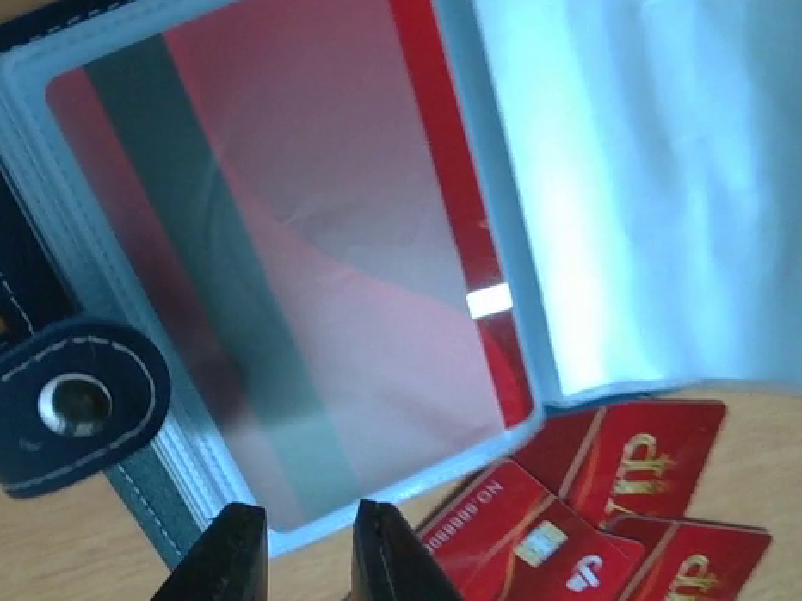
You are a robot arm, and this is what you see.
| the card at 271,152 from fingertips, gripper axes | Left 0.6 cm; up 4.9 cm; forward 2.5 cm. |
